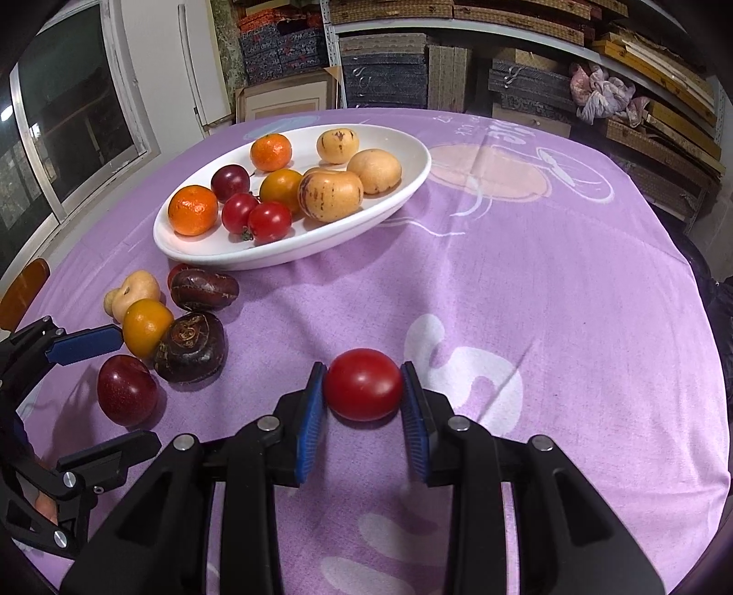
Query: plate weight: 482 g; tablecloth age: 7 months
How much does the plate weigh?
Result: The plate weighs 482 g.
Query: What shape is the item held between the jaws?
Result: It is round, like a slightly flattened ball.
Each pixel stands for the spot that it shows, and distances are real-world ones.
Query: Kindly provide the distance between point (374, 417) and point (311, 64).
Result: 1.569 m.
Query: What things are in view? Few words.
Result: Gripper, fruits and vegetables, white plate, purple tablecloth, window, shelves
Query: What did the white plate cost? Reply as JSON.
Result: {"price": null, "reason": "can't tell from the photo"}
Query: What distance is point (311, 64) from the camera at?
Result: 1.025 m.
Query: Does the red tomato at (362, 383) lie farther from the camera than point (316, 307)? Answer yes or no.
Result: No.
